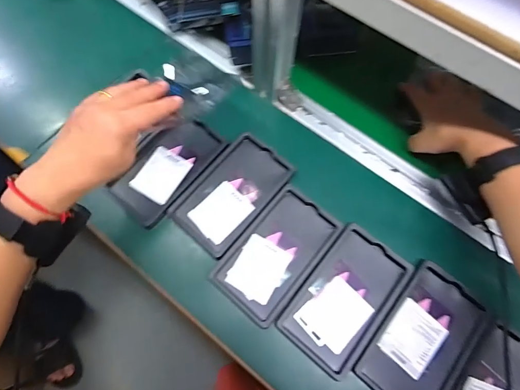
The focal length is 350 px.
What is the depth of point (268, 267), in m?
0.44
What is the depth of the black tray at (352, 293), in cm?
42.1
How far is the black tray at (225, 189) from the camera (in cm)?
47.4
